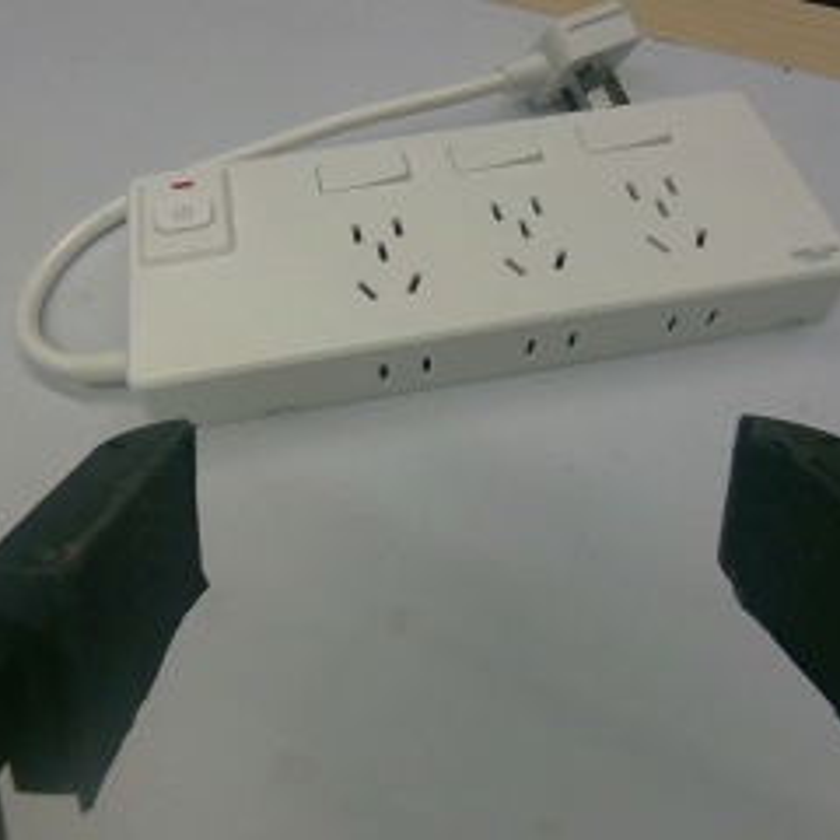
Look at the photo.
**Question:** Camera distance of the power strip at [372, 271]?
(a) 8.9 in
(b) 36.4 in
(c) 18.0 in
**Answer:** (a) 8.9 in

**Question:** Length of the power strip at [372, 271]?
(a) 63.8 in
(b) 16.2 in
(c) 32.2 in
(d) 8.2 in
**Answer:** (d) 8.2 in

